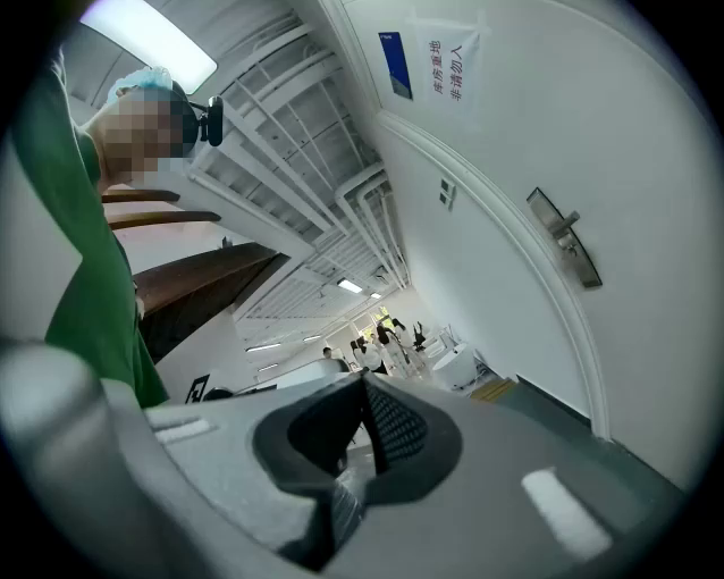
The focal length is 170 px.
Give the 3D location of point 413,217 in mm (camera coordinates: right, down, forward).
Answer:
(499, -700, 1554)

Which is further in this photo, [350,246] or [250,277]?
[350,246]

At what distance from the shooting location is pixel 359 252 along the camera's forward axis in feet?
9.670

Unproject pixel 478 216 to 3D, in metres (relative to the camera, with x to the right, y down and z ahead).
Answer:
(0.524, -0.332, 0.652)

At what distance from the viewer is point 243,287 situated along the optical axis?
2.046 metres

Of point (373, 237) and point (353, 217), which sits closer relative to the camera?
point (353, 217)

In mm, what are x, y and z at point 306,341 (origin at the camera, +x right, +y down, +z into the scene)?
(-1544, 1448, 4589)

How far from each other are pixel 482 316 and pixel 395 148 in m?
1.486

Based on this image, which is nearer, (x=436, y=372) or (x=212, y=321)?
(x=212, y=321)

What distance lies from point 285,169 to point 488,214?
1223mm

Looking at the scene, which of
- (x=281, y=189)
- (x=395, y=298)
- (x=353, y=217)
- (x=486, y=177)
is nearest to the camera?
(x=486, y=177)

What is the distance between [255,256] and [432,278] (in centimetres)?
227.9

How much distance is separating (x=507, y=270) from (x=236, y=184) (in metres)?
1.907

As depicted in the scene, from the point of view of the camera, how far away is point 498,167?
1.259 ft

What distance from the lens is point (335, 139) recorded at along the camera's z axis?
1169mm

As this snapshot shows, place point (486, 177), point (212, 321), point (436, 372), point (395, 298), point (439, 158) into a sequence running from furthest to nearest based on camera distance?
point (395, 298) > point (436, 372) > point (212, 321) > point (439, 158) > point (486, 177)

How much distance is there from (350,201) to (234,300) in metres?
2.099

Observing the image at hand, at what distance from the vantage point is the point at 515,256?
21.78 inches

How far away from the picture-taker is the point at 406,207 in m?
1.527

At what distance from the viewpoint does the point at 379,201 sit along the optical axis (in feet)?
5.650

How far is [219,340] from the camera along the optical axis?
198.3 cm

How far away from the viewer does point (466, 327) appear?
2.154 metres

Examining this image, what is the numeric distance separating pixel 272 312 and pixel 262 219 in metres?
2.258
